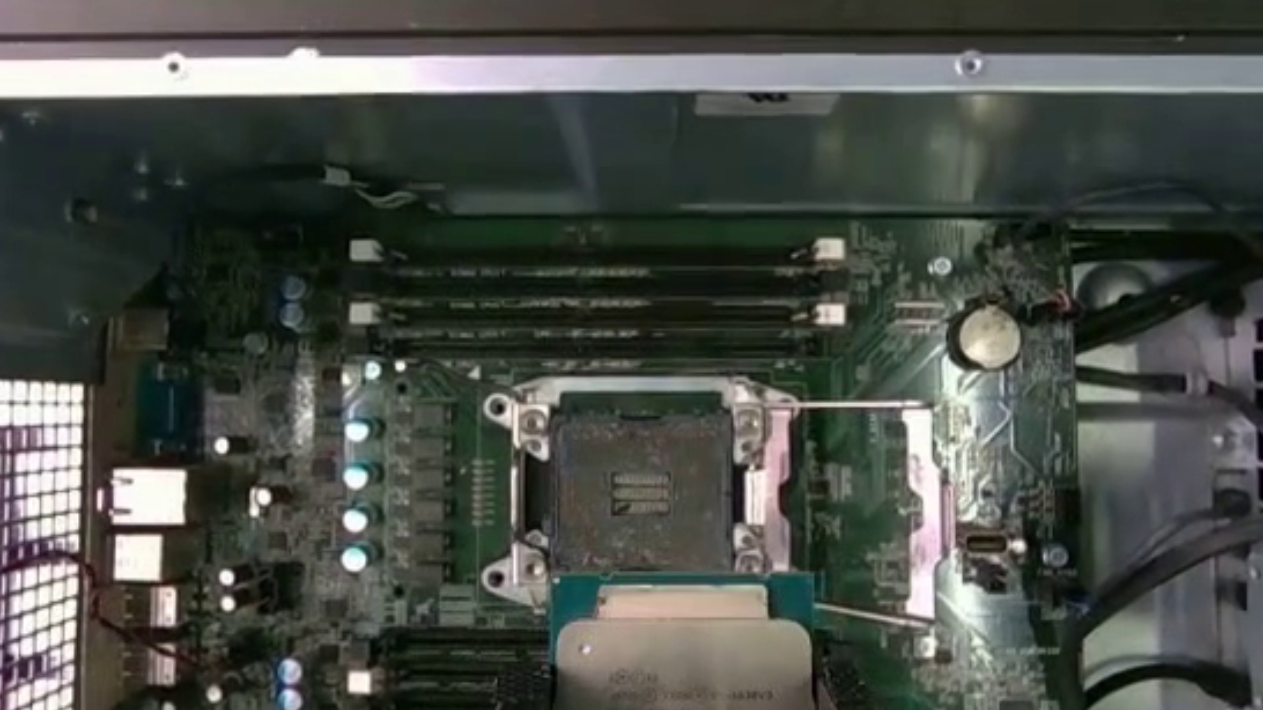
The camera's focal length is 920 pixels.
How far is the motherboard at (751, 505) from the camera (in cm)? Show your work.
Real size ≈ 28.2 cm
Endpoints: (193, 499), (1077, 509)
Apparent size = sqrt((1077 - 193)^2 + (509 - 499)^2) = 884 px
Distance = focal length * real size / apparent size = 920 * 28.2 / 884 = 29.3 cm
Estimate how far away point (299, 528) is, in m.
0.301
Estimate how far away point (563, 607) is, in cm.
15.4
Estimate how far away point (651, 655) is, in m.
0.151
